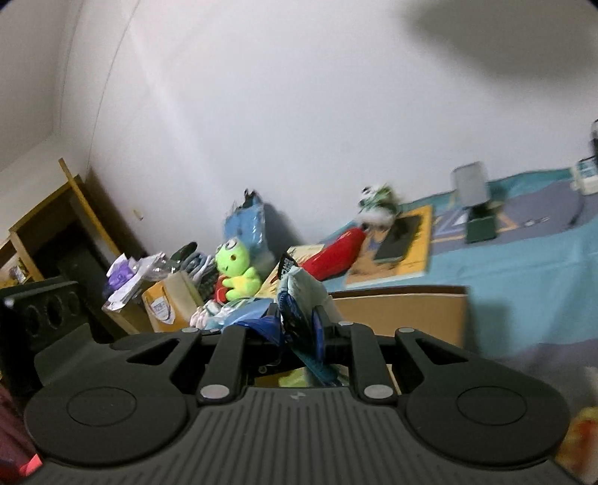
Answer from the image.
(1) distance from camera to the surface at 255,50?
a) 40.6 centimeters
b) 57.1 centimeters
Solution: b
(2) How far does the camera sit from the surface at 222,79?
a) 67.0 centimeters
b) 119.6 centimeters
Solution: a
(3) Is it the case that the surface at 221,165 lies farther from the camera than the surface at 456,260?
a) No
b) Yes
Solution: b
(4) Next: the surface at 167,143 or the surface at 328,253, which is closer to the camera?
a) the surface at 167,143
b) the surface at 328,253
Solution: b
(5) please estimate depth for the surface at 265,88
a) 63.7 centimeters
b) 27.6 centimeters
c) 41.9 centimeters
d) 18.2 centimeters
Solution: a
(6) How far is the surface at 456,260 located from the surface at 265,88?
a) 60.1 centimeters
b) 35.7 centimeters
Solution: a
